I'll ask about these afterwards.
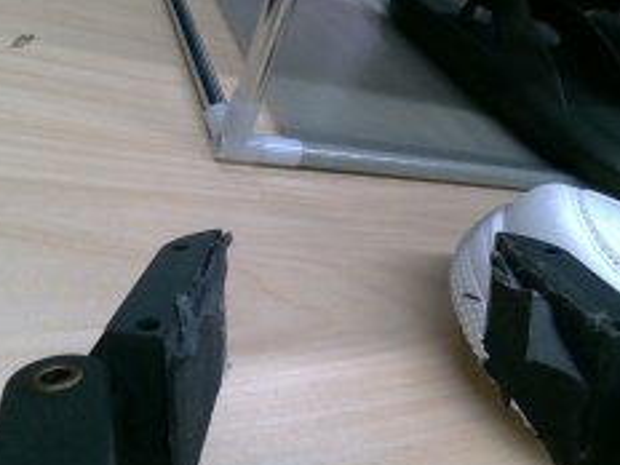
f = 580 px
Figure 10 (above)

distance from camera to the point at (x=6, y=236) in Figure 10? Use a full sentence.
The point at (x=6, y=236) in Figure 10 sits 16.7 cm from the camera.
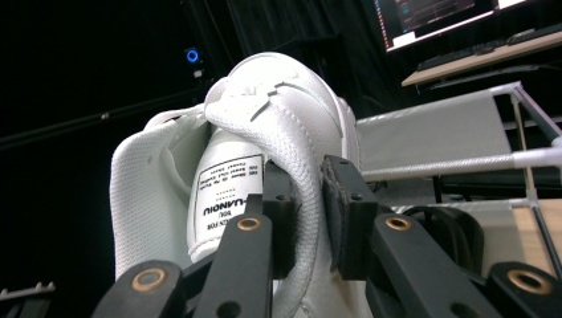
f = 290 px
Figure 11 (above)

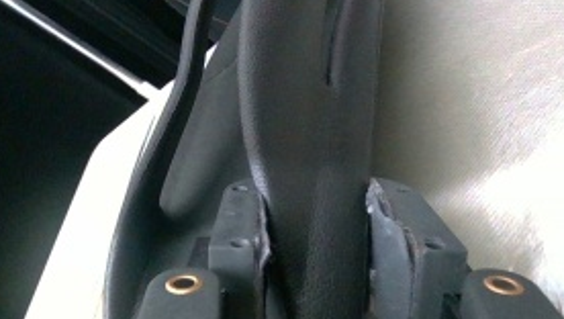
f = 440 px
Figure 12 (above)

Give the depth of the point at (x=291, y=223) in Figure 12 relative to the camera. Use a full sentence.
The camera is separated from the point at (x=291, y=223) in Figure 12 by 9.0 cm.
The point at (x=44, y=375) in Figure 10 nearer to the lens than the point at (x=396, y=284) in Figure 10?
Yes.
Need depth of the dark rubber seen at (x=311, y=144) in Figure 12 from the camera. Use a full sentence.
The dark rubber seen at (x=311, y=144) in Figure 12 appears at a camera distance of 9.8 cm.
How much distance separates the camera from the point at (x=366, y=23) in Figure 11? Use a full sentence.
Measured from the camera, the point at (x=366, y=23) in Figure 11 is 204.5 cm away.
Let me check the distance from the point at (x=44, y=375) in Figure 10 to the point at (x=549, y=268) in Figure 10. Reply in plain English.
Straight-line distance, the point at (x=44, y=375) in Figure 10 to the point at (x=549, y=268) in Figure 10: 7.3 cm.
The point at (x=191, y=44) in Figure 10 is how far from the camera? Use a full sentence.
Seen from the camera, the point at (x=191, y=44) in Figure 10 lies at a depth of 27.9 cm.
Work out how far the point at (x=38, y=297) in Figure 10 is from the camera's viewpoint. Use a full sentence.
Looking through the camera, the point at (x=38, y=297) in Figure 10 is about 15.6 cm away.
